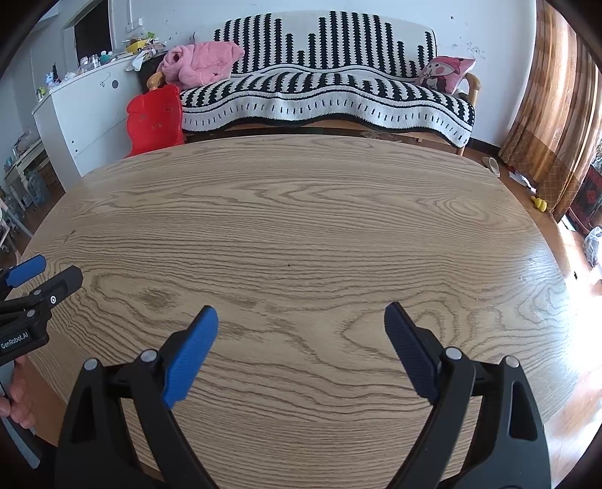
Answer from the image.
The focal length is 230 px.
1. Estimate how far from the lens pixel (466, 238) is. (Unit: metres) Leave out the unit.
0.242
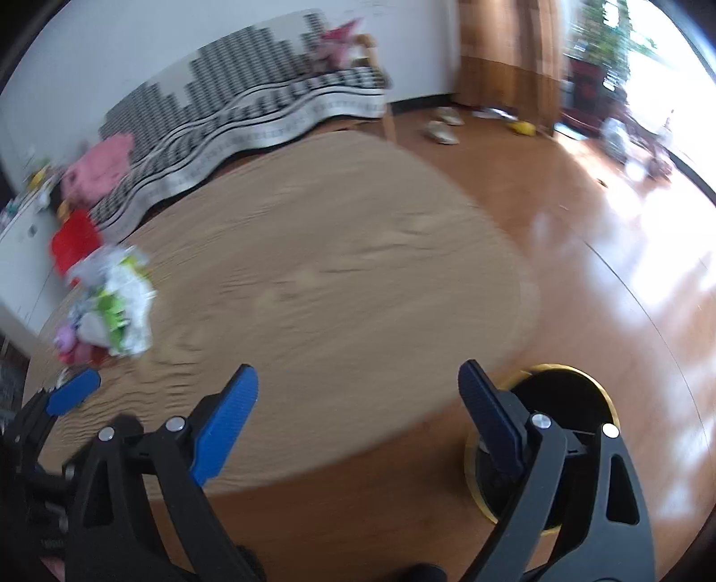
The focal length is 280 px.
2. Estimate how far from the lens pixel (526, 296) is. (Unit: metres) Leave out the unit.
0.187
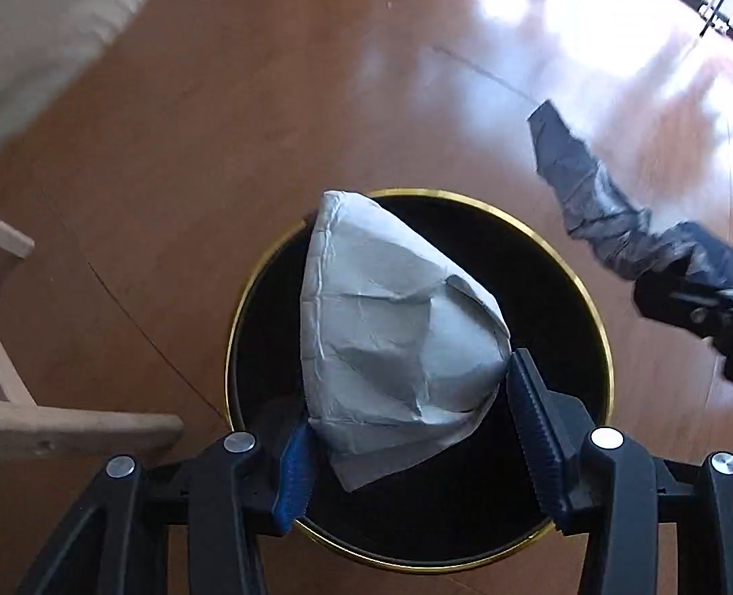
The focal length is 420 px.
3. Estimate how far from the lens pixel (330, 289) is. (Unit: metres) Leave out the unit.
0.099
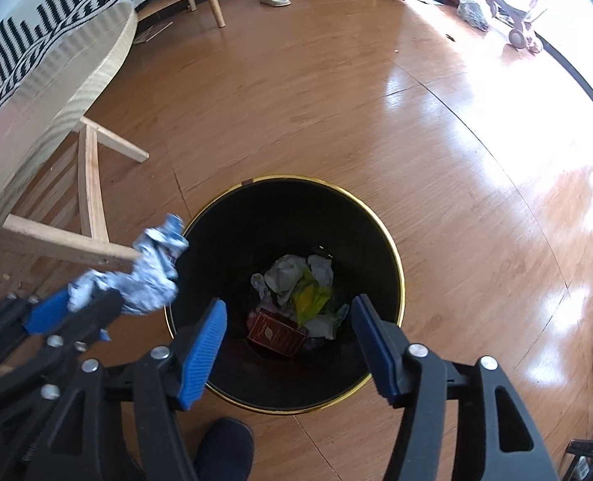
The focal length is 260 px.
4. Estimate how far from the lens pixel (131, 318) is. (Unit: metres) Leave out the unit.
0.487
